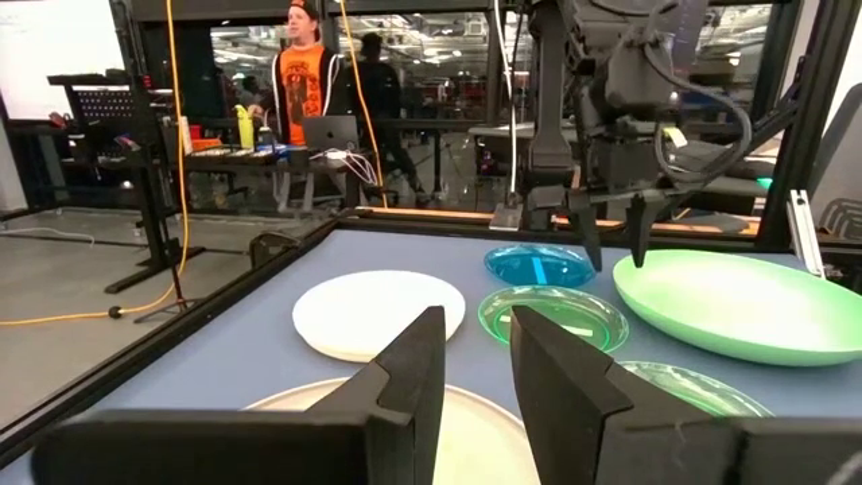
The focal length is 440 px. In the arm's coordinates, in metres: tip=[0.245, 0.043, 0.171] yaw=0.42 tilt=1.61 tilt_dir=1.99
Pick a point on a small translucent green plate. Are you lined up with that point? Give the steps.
Small translucent green plate: at (573, 309)
Where the gripper would land if it went straight down: below the picture
Gap right in the picture ≈ 0.152 m
Gap up in the picture ≈ 0.359 m
Picture right, in the arm's axes = (cos(yaw), sin(yaw)) = (cos(0.42), sin(0.42)) = (0.913, 0.408)
Picture up, in the arm's axes = (-sin(yaw), cos(yaw)) = (-0.408, 0.913)
Move = gap right · picture right + gap up · picture up = 0.152 · (0.913, 0.408) + 0.359 · (-0.408, 0.913) = (-0.008, 0.390) m
New position = tip + move = (0.245, 0.043) + (-0.008, 0.390) = (0.237, 0.433) m
Distance to move = √((-0.008)² + 0.390²) = 0.390 m
Lined up (within 0.02 m)? 0.390 ≥ 0.02, so no
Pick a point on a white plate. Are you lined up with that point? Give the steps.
White plate: at (354, 311)
Where the gripper would land if it went straight down: below the picture
Gap right in the picture ≈ -0.098 m
Gap up in the picture ≈ 0.350 m
Picture right, in the arm's axes = (cos(yaw), sin(yaw)) = (cos(0.42), sin(0.42)) = (0.913, 0.408)
Picture up, in the arm's axes = (-sin(yaw), cos(yaw)) = (-0.408, 0.913)
Move = gap right · picture right + gap up · picture up = -0.098 · (0.913, 0.408) + 0.350 · (-0.408, 0.913) = (-0.232, 0.280) m
New position = tip + move = (0.245, 0.043) + (-0.232, 0.280) = (0.013, 0.323) m
Distance to move = √((-0.232)² + 0.280²) = 0.364 m
Lined up (within 0.02 m)? 0.364 ≥ 0.02, so no
